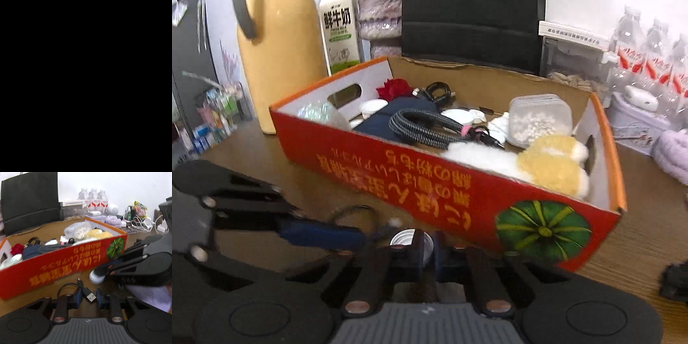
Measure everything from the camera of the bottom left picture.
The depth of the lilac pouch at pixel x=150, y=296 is 146 mm.
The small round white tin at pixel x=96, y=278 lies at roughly 185 mm from the camera.
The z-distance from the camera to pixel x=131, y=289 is 165 mm.
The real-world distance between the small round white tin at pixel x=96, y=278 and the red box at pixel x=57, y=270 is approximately 76 mm.
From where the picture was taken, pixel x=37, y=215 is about 349 mm away.
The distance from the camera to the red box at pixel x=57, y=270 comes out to 174 mm.
